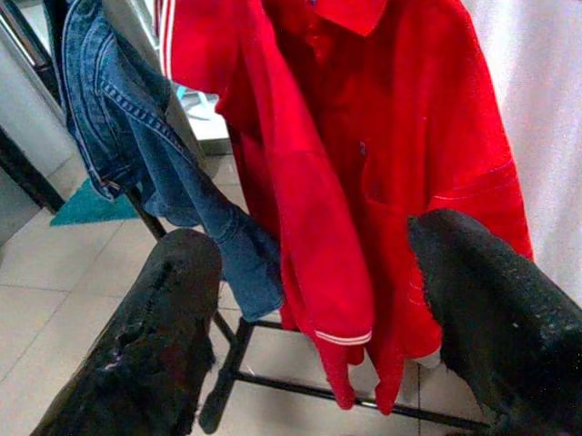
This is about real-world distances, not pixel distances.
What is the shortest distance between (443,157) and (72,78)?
304 millimetres

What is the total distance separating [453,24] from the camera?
0.628ft

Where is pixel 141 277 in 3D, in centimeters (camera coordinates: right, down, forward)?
(-3.1, 1.3, 7.5)

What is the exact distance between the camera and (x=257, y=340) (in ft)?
3.07

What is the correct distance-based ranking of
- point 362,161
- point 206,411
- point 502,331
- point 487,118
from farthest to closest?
1. point 206,411
2. point 362,161
3. point 487,118
4. point 502,331

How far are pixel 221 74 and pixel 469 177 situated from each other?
199 mm

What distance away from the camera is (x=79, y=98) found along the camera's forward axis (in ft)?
1.06

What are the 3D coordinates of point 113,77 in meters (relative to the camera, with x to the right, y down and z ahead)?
(-0.145, -0.110, 0.297)

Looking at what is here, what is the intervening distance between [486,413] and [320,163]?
0.19 metres

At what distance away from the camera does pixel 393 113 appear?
24.5 cm

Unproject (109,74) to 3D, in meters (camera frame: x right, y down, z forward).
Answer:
(-0.148, -0.113, 0.298)

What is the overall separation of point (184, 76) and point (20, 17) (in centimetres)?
27.0

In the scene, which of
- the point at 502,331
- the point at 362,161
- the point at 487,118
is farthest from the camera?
the point at 362,161

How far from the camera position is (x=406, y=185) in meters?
0.26

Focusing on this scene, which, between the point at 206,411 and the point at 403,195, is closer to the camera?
the point at 403,195

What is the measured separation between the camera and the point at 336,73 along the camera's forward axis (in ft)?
0.86

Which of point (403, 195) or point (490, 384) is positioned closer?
point (490, 384)

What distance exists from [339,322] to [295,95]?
17.8cm

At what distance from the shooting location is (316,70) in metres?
0.27

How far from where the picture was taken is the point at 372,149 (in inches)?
10.85

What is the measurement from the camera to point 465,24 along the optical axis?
18.8 centimetres

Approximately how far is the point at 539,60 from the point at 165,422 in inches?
15.59
